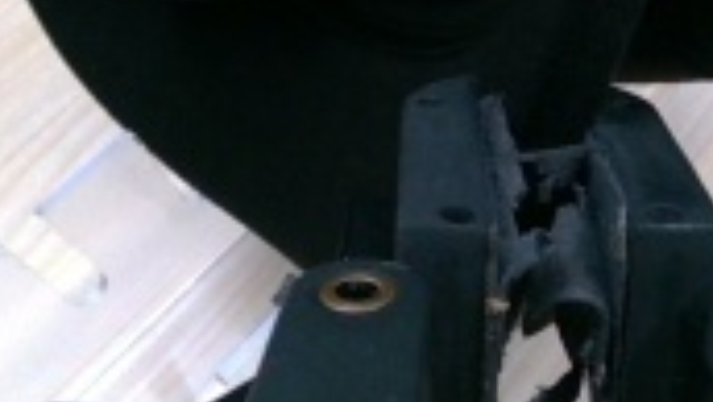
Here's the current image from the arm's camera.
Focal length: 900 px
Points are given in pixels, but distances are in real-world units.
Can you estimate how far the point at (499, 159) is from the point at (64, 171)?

24.5 cm

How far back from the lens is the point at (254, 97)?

18.6 cm

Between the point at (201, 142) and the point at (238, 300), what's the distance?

8.4 cm

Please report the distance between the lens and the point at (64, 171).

31.4 cm

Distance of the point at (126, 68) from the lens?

20.1 cm

